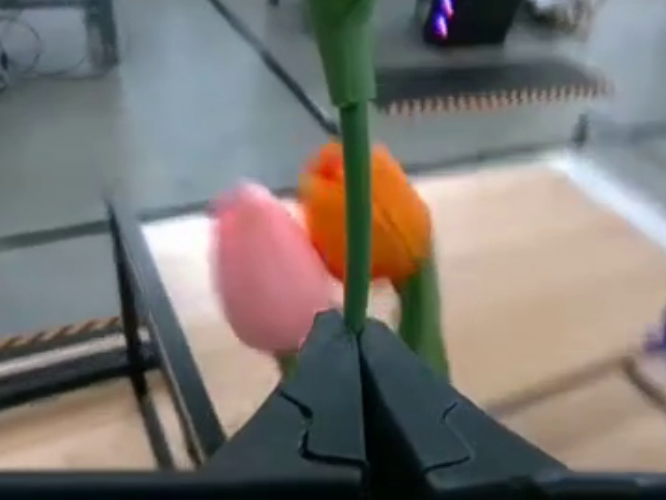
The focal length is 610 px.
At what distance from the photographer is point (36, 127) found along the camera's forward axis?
7.596 ft

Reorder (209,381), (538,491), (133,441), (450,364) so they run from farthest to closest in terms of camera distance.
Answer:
(133,441)
(450,364)
(209,381)
(538,491)

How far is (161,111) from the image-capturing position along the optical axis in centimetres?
254.9

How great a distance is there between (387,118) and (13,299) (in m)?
1.74

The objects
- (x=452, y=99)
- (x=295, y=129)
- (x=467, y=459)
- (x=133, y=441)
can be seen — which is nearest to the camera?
(x=467, y=459)

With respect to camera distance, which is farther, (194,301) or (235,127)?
(235,127)

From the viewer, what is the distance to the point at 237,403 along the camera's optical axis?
0.961 feet

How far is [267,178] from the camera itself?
226.3cm

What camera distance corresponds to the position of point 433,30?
345.3 cm

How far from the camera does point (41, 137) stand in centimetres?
227.4

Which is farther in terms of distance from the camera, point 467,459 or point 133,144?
point 133,144

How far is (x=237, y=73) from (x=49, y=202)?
1.27 meters

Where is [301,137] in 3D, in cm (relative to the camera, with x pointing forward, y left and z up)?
(252.0, 13.6, 47.2)

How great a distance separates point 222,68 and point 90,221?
1.30 meters

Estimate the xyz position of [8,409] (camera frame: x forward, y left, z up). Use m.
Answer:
(0.436, 0.242, -0.119)

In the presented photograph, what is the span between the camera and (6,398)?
43.4 cm

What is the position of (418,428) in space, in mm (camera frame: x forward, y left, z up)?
(69, -10, -20)

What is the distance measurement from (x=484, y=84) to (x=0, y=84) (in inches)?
90.78

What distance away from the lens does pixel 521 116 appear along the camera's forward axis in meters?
2.92

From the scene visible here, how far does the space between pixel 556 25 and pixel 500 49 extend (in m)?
0.74

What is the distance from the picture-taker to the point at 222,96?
106.79 inches

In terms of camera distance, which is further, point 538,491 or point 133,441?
point 133,441

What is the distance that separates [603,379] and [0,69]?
2.79 metres
